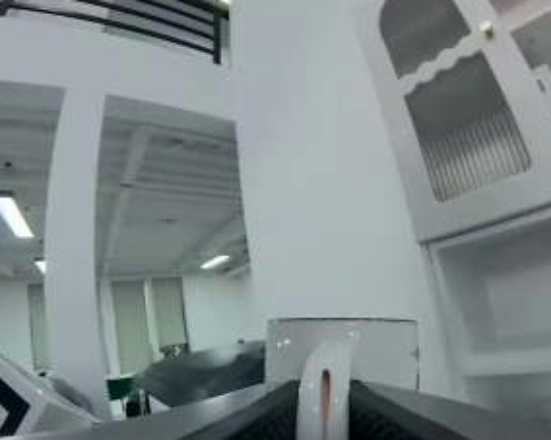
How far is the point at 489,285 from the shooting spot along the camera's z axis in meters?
0.58

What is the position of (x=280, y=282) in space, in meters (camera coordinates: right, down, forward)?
(0.019, 0.293, 1.372)

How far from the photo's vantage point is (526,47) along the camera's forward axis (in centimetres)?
39.2

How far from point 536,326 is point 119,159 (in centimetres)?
275.6

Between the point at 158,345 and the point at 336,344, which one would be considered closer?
the point at 336,344

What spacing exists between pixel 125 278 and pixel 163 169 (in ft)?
14.65

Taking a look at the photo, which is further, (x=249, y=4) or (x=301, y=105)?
(x=249, y=4)

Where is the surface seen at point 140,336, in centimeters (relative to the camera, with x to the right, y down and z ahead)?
(-299.5, 246.4, 604.3)

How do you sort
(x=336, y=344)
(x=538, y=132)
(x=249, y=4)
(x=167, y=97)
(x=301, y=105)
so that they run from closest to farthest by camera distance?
(x=336, y=344), (x=538, y=132), (x=301, y=105), (x=167, y=97), (x=249, y=4)

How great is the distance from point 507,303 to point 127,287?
6.97m

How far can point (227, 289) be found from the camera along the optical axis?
6.73m

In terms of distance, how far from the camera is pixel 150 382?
2.488 feet

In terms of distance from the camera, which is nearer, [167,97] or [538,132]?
[538,132]

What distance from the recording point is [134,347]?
5897mm

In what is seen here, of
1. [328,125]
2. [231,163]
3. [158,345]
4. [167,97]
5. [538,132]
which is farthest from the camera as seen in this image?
[158,345]

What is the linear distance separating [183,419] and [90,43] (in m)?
2.04

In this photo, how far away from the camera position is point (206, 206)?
3.62 metres

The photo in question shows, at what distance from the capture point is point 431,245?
1.627 feet

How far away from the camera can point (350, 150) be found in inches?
39.98

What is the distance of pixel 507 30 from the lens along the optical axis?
1.186 feet

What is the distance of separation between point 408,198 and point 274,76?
4.130ft

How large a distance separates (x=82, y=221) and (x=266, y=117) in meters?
1.02

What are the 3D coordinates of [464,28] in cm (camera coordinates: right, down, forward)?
(34.1, -37.8, 43.0)
